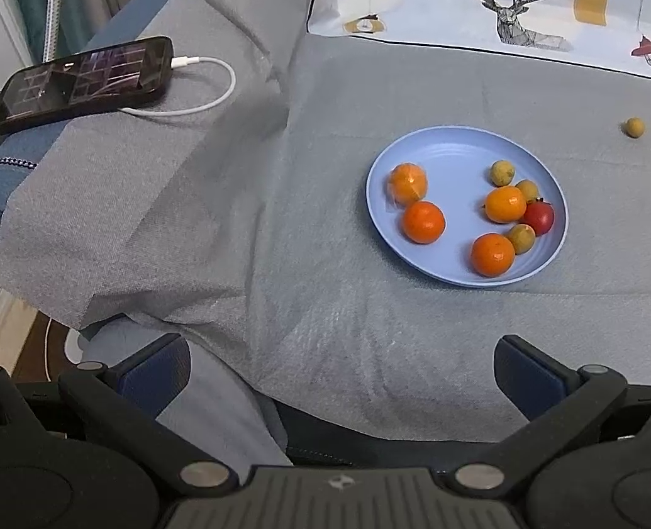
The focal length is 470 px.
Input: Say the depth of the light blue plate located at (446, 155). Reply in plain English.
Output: The distance from the camera to the light blue plate located at (446, 155) is 469 millimeters.
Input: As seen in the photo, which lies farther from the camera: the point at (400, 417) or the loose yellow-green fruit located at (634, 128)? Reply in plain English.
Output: Between the point at (400, 417) and the loose yellow-green fruit located at (634, 128), the more distant from the lens is the loose yellow-green fruit located at (634, 128).
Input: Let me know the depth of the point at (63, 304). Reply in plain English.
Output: The depth of the point at (63, 304) is 256 millimeters.
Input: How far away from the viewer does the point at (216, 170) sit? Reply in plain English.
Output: Judging by eye, the point at (216, 170) is 367 millimeters from the camera.
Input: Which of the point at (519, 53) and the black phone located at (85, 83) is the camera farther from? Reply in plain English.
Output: In terms of distance to the camera, between the point at (519, 53) and the black phone located at (85, 83) the larger belongs to the point at (519, 53).
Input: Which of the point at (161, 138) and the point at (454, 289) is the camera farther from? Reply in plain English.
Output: Out of the point at (161, 138) and the point at (454, 289), the one further from the camera is the point at (454, 289).
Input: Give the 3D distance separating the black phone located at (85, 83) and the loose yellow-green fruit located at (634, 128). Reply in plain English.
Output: The actual distance between the black phone located at (85, 83) and the loose yellow-green fruit located at (634, 128) is close to 602 millimeters.
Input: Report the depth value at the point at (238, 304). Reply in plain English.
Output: In camera coordinates, the point at (238, 304) has a depth of 347 millimeters.
